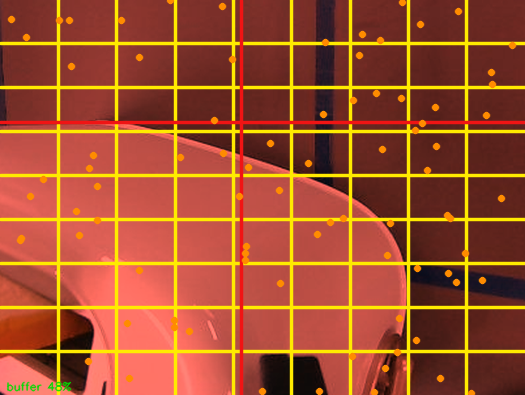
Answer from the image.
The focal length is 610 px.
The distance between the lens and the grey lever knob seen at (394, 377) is 26 centimeters.
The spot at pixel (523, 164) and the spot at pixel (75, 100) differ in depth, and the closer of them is the spot at pixel (523, 164).
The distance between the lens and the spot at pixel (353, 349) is 23 centimeters.
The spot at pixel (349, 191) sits 31 centimeters from the camera.
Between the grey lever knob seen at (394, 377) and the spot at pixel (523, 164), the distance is 11 centimeters.
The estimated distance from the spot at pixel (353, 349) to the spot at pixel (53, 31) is 28 centimeters.
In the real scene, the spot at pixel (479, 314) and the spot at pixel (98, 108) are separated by 25 centimeters, point to point.
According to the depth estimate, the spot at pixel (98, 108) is 37 centimeters from the camera.
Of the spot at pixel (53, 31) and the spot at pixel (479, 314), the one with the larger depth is the spot at pixel (53, 31).
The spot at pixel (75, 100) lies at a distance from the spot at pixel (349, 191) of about 19 centimeters.
